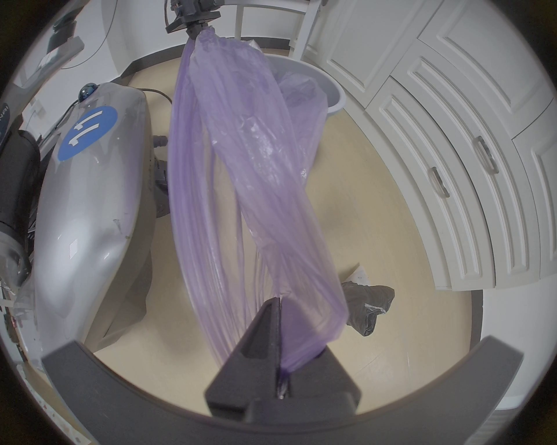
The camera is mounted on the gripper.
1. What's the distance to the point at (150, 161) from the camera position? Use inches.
Roughly 5.7 inches from the viewpoint.
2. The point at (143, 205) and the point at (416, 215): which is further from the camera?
It's the point at (416, 215).
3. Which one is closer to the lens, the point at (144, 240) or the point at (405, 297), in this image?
Looks like the point at (144, 240).
